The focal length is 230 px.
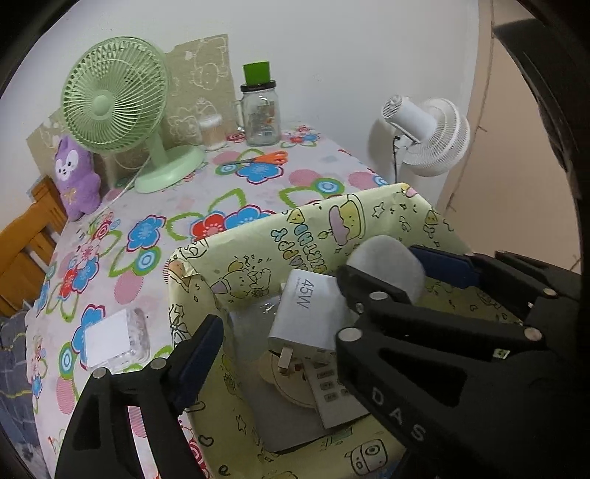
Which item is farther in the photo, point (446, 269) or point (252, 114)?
point (252, 114)

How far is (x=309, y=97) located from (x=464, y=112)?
88.0 cm

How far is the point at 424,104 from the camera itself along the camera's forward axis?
535 mm

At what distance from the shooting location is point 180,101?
396mm

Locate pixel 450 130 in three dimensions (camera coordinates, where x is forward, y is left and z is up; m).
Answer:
(0.461, -0.434, 0.363)

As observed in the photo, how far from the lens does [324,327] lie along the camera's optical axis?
0.443 ft

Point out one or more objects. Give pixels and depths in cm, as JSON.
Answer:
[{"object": "charger", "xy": [313, 313], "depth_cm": 14.1}]

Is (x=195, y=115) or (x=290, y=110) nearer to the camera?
(x=195, y=115)

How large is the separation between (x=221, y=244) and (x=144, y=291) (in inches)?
6.87

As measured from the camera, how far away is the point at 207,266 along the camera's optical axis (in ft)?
0.485

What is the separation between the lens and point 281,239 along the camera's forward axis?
159 millimetres

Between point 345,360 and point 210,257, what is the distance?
0.374 ft

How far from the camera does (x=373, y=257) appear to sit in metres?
0.131

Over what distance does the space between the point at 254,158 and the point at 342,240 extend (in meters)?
0.308

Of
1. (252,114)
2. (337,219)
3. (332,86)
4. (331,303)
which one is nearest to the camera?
(331,303)

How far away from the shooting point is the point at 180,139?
1.533 ft

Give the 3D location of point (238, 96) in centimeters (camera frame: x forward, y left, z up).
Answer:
(45.1, 15.0, 40.6)

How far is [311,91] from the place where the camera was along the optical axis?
1.683ft
